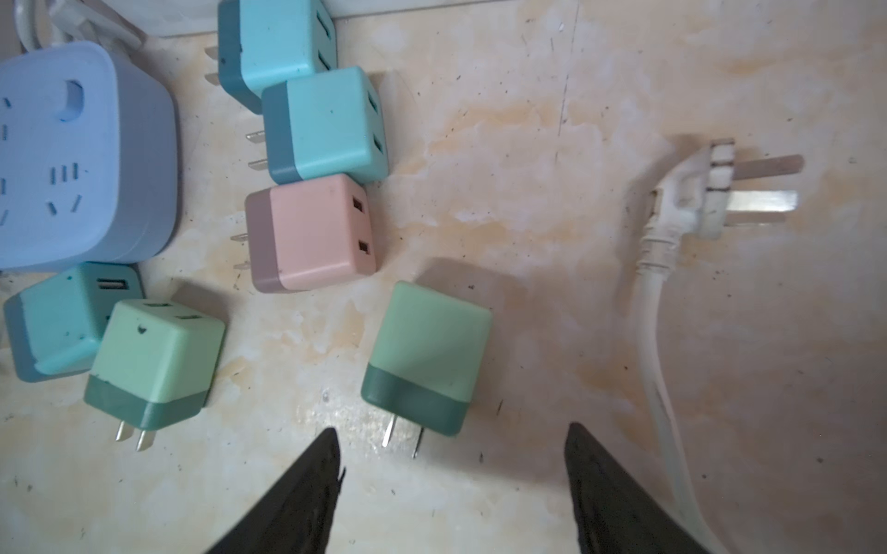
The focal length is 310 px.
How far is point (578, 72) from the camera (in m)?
0.137
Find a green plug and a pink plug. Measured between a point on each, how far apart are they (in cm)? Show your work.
Green plug: pixel (428, 354), depth ~ 11.5 cm
Pink plug: pixel (312, 232), depth ~ 12.6 cm
Gap in the image plane ~ 6.5 cm
Depth gap = 12.6 - 11.5 = 1.1 cm
Total distance = sqrt(gap in the image plane**2 + depth gap**2) = sqrt(6.5**2 + 1.1**2) = 6.6 cm
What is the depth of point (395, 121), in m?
0.150
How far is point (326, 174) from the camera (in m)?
0.132
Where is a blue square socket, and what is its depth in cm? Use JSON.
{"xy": [81, 158], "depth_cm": 13.9}
